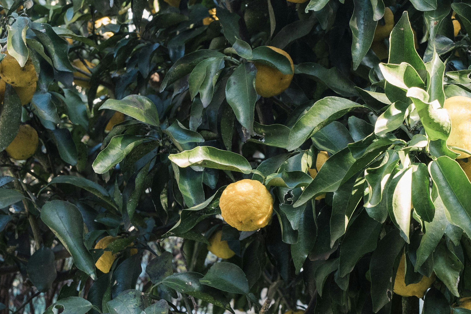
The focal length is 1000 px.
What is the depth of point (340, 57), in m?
1.43
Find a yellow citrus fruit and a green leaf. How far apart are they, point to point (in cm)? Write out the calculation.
Yellow citrus fruit: at (465, 124), depth: about 106.5 cm
Green leaf: at (461, 200), depth: about 97.6 cm
Gap across the image: about 8.3 cm
Depth gap = 106.5 - 97.6 = 8.9 cm
Straight-line distance = sqrt(gap across the image^2 + depth gap^2) = sqrt(8.3^2 + 8.9^2) = 12.2 cm
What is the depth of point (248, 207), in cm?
117.5
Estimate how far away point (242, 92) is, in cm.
127.6
